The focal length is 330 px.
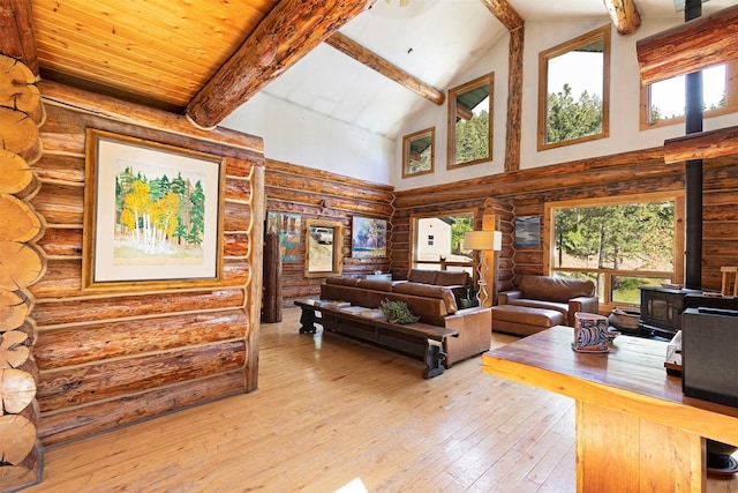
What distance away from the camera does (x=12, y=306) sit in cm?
189

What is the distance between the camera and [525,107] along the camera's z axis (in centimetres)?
703

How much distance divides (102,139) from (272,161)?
4.96 m

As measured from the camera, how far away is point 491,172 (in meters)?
7.55

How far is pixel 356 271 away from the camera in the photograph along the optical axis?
29.4ft

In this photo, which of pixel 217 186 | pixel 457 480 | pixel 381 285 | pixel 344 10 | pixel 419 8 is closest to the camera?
pixel 344 10

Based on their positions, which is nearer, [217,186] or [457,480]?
[457,480]

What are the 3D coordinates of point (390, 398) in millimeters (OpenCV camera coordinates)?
(193, 1379, 2980)

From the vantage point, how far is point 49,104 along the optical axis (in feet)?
7.14

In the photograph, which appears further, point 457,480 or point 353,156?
point 353,156

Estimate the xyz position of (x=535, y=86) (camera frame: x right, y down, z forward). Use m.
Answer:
(3.49, -3.36, 6.89)

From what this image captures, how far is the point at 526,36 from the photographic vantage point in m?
7.04

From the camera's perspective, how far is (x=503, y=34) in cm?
738

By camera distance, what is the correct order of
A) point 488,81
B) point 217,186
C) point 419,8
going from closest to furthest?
point 217,186
point 419,8
point 488,81

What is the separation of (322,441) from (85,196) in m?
2.39

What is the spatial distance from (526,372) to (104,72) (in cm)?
321

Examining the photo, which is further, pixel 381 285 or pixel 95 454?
pixel 381 285

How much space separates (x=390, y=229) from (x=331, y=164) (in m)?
2.69

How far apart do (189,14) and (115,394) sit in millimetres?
2598

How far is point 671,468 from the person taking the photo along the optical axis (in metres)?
1.17

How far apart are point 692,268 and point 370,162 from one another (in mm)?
7035

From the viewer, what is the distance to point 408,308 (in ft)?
13.4

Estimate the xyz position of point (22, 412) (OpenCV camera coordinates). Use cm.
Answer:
(-206, 99, 195)
